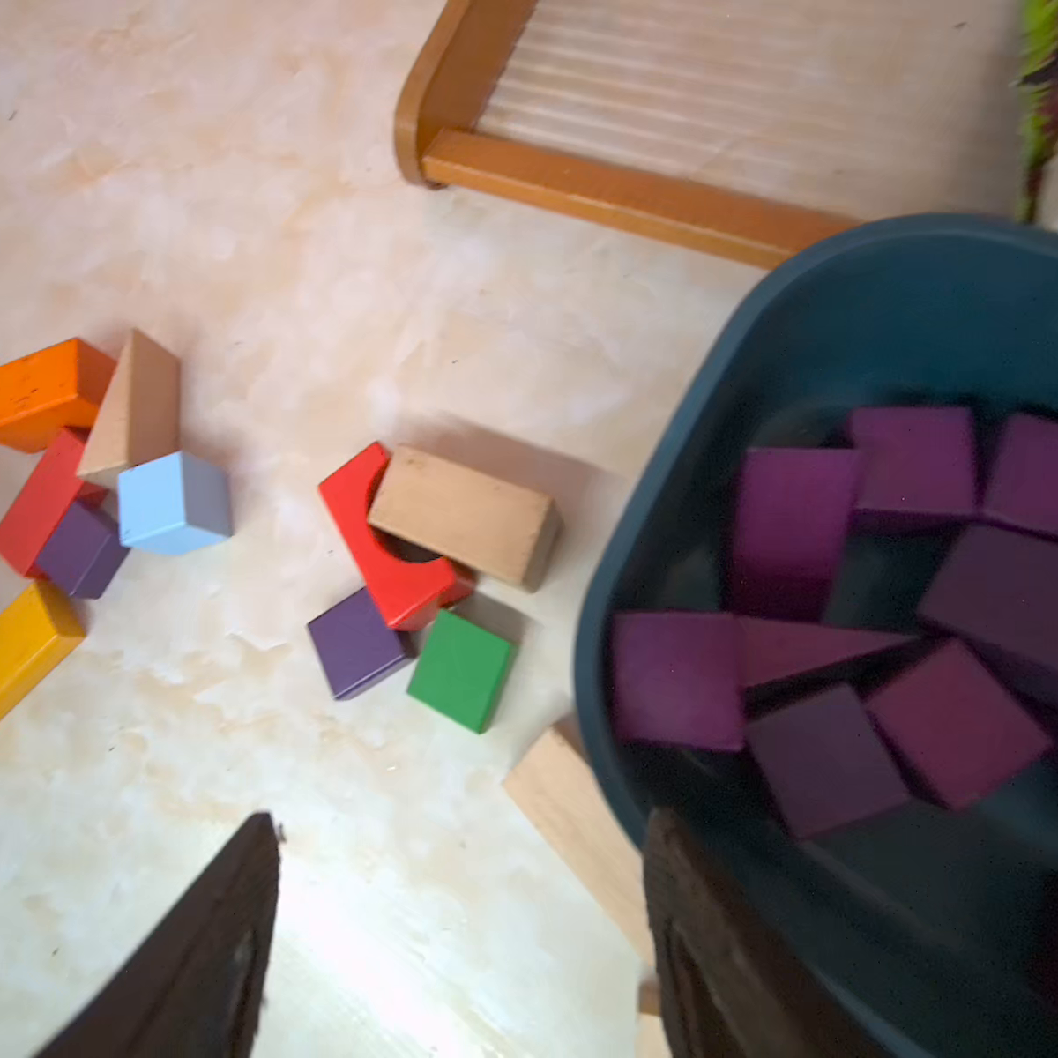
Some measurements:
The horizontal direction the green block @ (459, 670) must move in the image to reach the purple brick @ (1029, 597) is right.
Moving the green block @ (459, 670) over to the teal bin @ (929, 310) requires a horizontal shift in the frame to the right.
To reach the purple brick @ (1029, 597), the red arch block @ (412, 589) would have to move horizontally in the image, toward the right.
